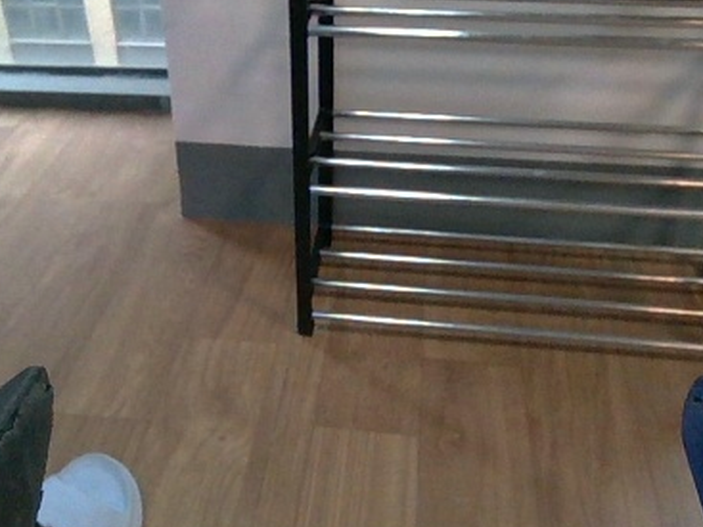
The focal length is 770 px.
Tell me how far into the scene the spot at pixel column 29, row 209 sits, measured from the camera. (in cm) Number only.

112.6

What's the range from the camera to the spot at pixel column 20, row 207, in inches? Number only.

44.6

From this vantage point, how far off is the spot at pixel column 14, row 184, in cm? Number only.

118.9

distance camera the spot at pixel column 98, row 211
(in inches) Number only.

44.1

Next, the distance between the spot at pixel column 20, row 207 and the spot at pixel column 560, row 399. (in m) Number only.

0.821

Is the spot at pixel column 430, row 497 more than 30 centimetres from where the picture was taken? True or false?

true

